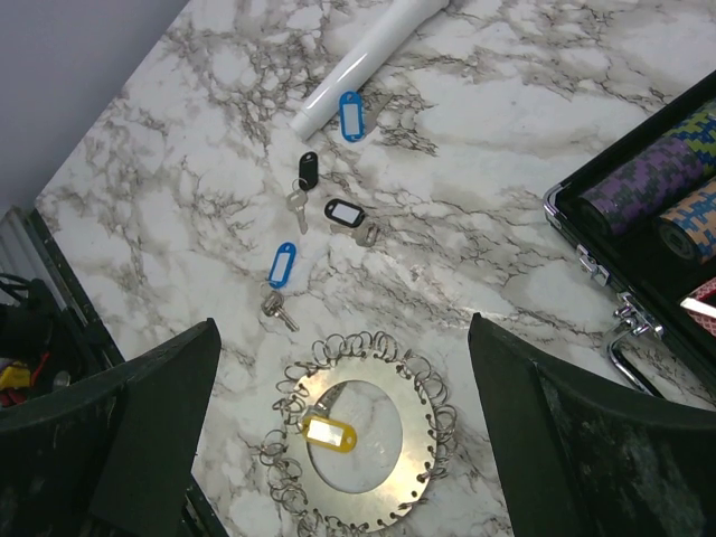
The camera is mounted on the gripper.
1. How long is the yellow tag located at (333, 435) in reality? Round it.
approx. 2 inches
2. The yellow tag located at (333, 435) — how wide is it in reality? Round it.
approx. 1 inch
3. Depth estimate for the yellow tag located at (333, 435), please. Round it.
approx. 14 inches
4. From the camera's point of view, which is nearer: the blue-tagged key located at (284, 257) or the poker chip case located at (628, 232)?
the poker chip case
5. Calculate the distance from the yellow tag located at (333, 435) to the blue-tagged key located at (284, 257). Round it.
approx. 7 inches
